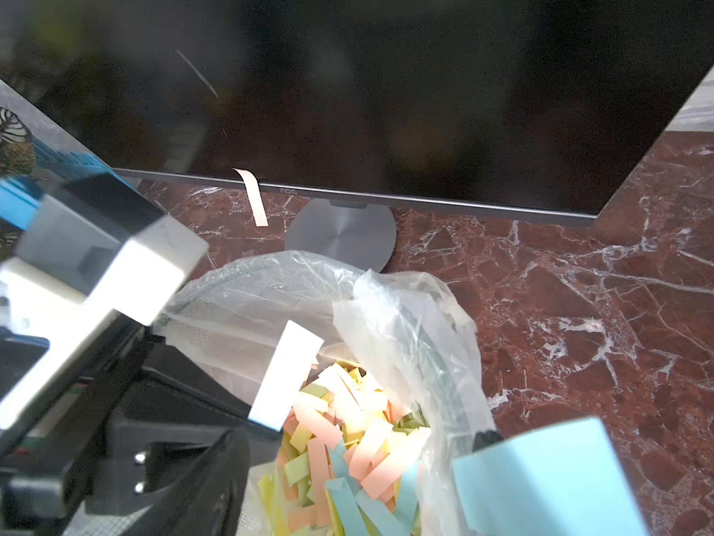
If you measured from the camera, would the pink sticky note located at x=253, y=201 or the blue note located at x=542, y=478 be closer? blue note
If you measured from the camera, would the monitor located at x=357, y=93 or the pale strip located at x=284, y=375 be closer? pale strip
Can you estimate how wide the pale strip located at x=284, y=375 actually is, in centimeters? 2.0
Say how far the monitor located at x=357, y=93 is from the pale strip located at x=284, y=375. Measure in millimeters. 186
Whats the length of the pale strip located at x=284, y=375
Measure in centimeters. 5.8
